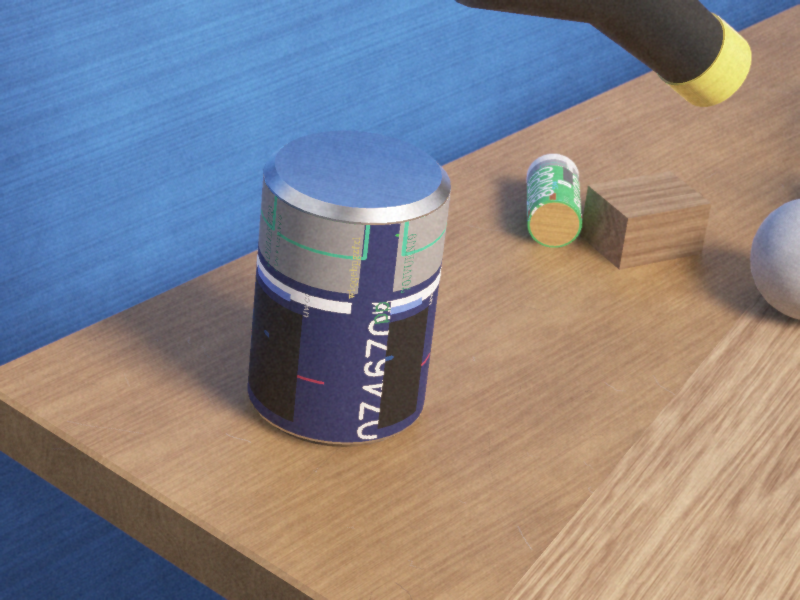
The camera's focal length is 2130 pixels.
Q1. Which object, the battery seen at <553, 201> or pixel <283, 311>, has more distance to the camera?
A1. battery seen at <553, 201>

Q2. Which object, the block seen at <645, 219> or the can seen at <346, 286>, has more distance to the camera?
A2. block

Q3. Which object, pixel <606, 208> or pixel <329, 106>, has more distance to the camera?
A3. pixel <329, 106>

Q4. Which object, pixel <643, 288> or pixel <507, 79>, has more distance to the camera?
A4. pixel <507, 79>

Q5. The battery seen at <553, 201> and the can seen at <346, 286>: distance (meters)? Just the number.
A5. 0.218

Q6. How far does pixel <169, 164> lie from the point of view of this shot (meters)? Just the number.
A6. 1.112

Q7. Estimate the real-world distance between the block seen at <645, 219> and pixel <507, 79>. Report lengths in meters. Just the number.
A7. 0.345

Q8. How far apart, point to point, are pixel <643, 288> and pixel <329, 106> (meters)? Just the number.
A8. 0.272

